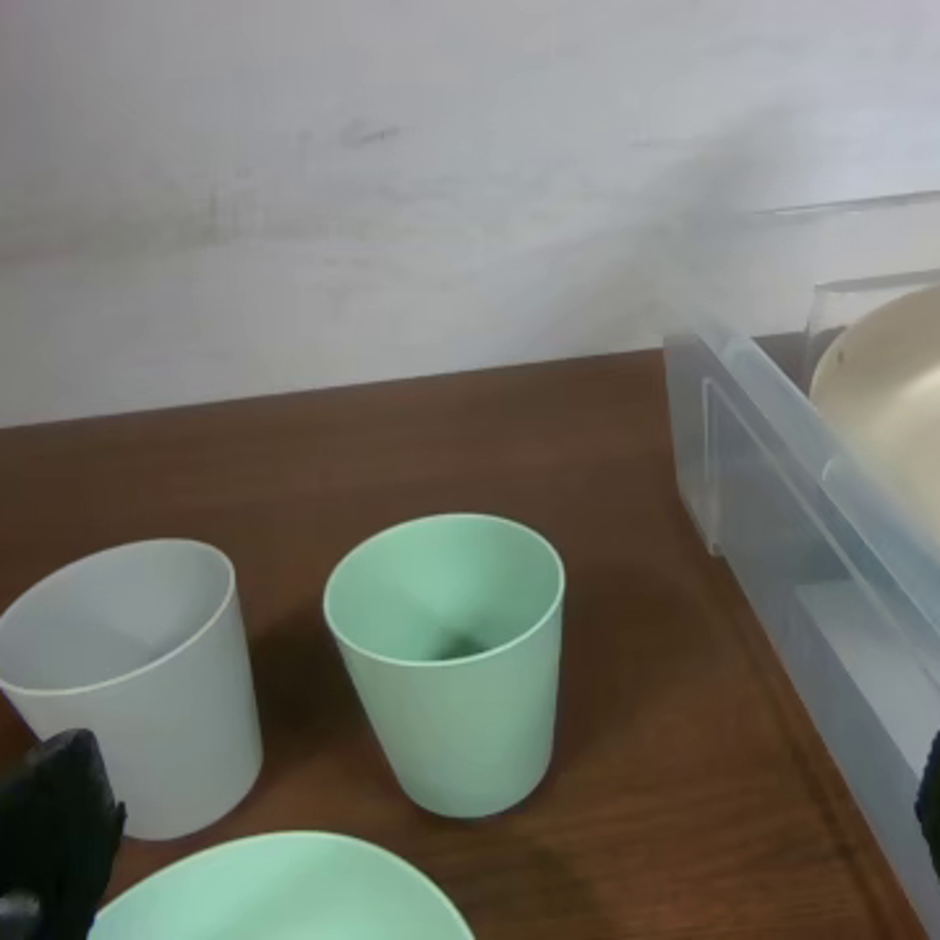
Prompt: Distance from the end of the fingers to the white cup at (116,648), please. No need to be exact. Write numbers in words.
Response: twenty-seven centimetres

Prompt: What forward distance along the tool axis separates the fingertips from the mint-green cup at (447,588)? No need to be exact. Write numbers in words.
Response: nineteen centimetres

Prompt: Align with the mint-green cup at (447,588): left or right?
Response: left

